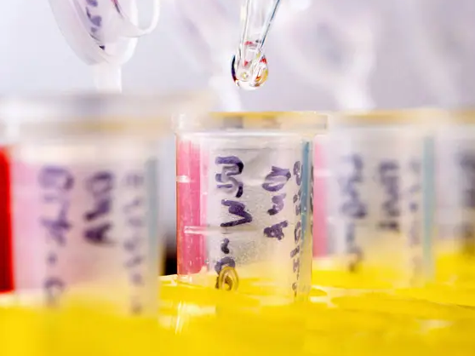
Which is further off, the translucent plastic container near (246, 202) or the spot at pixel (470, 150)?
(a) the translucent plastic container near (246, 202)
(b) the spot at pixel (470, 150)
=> b
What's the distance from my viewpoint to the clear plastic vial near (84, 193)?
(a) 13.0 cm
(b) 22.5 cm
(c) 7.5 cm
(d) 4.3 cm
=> c
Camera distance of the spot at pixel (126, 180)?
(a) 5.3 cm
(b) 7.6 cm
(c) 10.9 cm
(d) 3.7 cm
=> b
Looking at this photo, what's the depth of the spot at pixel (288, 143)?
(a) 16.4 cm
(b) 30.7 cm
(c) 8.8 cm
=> c
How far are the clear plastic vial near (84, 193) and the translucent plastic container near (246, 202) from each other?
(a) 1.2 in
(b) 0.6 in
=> b
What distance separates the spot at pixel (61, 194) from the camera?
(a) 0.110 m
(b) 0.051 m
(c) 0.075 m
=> c
